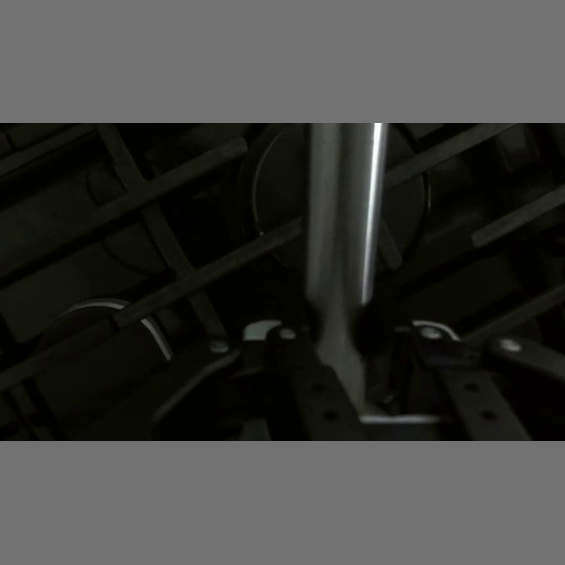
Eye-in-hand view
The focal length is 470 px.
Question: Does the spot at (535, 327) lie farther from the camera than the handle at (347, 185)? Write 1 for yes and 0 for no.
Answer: 1

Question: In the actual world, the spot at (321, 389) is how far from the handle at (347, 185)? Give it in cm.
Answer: 6.9 cm.

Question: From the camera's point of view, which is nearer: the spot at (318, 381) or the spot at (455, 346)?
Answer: The spot at (318, 381).

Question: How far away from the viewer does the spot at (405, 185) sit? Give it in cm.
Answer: 28.9 cm.

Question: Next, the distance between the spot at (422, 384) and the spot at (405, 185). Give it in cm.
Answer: 20.3 cm.

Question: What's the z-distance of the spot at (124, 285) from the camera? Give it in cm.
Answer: 29.3 cm.

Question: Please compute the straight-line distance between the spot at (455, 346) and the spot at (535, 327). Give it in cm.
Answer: 24.2 cm.

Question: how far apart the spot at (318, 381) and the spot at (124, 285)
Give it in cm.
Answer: 22.2 cm.

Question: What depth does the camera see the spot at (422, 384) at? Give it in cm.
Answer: 10.8 cm.

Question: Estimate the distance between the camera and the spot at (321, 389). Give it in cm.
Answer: 9.8 cm.

